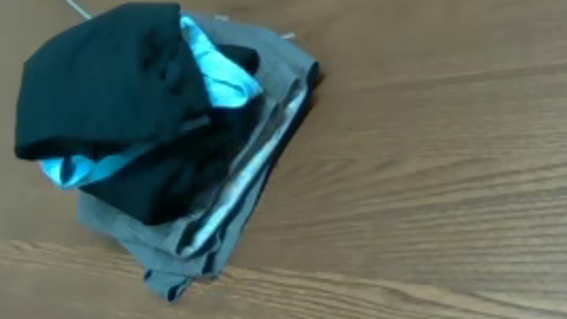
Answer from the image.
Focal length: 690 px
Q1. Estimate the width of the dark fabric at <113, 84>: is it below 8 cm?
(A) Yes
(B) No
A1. B

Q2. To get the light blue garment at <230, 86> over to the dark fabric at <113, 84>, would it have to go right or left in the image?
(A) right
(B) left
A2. B

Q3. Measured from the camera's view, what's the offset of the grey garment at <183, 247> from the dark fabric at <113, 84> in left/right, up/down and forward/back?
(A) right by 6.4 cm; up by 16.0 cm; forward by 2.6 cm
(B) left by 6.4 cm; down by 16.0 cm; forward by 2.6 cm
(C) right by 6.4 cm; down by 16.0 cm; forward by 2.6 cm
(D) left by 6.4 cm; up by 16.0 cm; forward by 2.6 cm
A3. C

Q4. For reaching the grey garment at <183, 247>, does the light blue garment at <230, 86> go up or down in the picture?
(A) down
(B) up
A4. A

